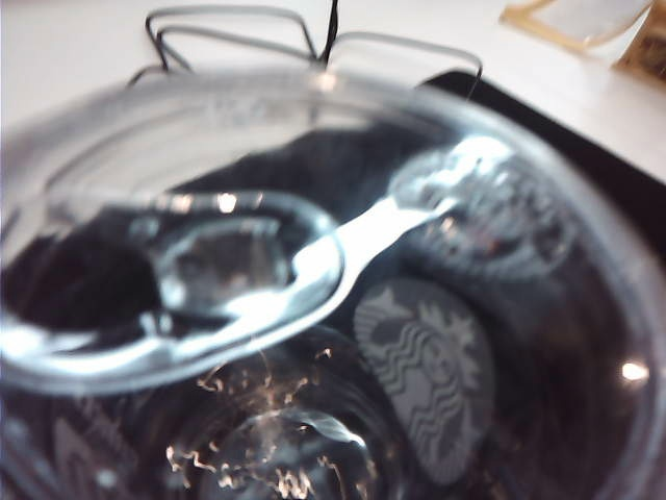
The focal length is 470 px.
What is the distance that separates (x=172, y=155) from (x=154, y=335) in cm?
11.2

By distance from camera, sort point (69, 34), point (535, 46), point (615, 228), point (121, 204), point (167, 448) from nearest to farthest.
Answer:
point (167, 448) → point (121, 204) → point (615, 228) → point (69, 34) → point (535, 46)

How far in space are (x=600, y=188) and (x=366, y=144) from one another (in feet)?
0.482

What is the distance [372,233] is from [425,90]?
0.158 m

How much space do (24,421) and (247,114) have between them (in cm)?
20.0

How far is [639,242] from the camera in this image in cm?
26.4

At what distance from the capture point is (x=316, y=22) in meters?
0.395

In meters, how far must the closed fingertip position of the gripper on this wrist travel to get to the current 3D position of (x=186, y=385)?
0.091

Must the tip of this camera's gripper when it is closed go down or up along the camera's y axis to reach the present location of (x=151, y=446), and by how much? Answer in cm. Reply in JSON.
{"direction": "down", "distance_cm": 2.7}

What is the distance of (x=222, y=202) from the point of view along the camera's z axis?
234mm

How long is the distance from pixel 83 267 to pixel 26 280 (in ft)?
0.069

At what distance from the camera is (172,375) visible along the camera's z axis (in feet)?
0.571

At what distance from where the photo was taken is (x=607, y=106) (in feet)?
1.228

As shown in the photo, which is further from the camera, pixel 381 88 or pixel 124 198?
pixel 381 88

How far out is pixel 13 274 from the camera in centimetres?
19.2

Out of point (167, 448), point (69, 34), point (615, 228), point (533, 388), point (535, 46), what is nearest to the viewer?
point (167, 448)

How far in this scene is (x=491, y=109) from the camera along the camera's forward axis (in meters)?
0.334

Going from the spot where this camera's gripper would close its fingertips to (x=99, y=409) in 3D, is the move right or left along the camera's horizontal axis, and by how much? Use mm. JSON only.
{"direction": "left", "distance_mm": 74}

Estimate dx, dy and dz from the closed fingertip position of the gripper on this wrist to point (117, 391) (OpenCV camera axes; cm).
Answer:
(-7.0, 1.1, 7.3)

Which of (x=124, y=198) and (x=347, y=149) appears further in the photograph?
(x=347, y=149)

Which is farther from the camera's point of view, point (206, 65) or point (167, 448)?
point (206, 65)

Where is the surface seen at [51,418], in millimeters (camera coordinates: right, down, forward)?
(-97, 56, 158)

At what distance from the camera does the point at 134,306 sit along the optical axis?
0.192 m

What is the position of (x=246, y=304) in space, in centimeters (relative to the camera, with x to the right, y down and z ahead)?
(-4.0, 2.3, 19.9)

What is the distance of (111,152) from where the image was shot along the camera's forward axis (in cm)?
25.0

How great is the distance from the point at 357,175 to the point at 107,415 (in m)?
0.164

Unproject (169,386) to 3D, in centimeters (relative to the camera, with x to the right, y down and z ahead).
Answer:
(-6.2, 4.9, 17.1)
